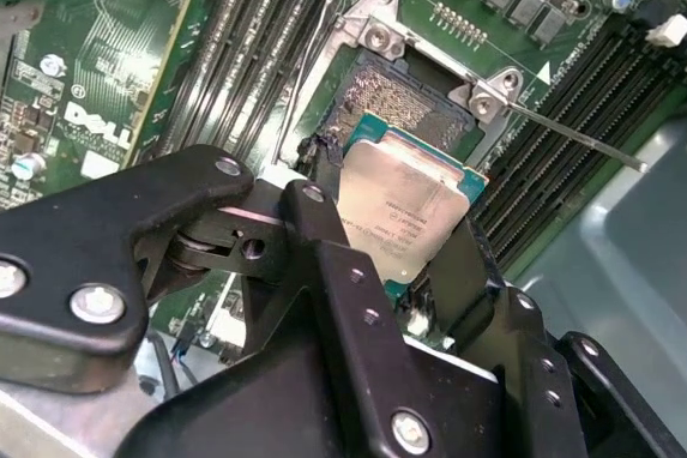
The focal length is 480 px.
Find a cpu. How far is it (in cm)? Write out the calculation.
Location: (415, 198)
Edge pixels: (343, 162), (445, 239)
Size in pixels = sqrt((445 - 343)**2 + (239 - 162)**2) = 128 px
Real size ~ 4.3 cm
Depth = focal length * real size / size in pixels = 480 * 4.3 / 128 = 16.1 cm
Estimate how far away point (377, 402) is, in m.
0.07
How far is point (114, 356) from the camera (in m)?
0.06
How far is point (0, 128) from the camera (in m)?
0.19
